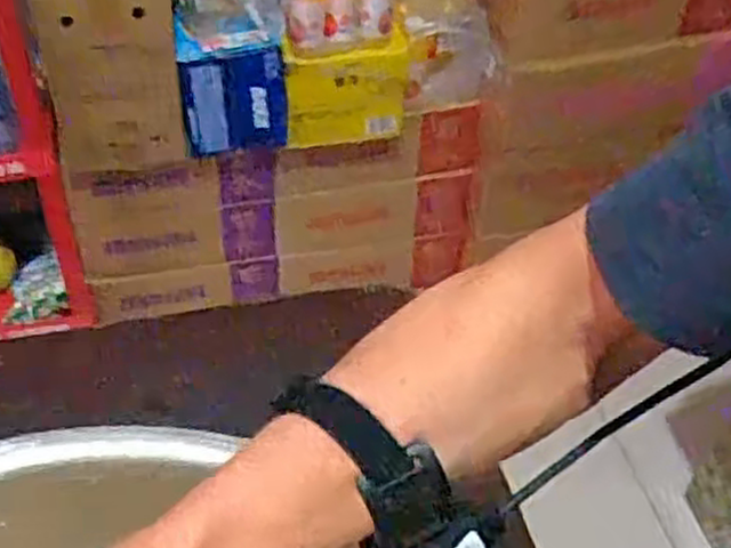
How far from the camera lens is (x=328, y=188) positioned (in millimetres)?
1610

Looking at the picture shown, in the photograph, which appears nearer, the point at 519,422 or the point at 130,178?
the point at 519,422

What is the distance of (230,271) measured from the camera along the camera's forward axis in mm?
1677

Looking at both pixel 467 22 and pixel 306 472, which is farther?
pixel 467 22

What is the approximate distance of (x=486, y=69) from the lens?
1554 millimetres

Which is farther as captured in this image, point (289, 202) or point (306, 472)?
point (289, 202)

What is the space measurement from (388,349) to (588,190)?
4.782ft

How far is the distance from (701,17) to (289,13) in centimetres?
69.7

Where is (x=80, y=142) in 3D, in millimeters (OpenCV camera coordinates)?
(-463, -217, 1402)

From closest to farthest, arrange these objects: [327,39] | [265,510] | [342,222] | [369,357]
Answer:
[265,510] → [369,357] → [327,39] → [342,222]

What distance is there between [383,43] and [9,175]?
63.7cm

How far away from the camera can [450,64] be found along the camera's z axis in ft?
5.039

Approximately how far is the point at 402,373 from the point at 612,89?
137.6 cm

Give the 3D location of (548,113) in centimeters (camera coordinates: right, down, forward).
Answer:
(30.7, -27.8, 165.2)

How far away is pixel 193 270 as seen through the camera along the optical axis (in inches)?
64.78

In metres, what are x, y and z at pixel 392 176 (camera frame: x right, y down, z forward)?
(0.042, -0.174, 1.639)

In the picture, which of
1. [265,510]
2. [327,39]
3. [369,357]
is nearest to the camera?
[265,510]

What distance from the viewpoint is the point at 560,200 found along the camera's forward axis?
1800 millimetres

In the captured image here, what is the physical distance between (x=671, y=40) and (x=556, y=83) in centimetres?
19.4

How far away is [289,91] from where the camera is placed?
1.425 m

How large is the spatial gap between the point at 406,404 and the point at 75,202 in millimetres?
1220

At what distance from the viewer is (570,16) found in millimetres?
1523

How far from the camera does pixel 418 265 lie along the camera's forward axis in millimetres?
1781
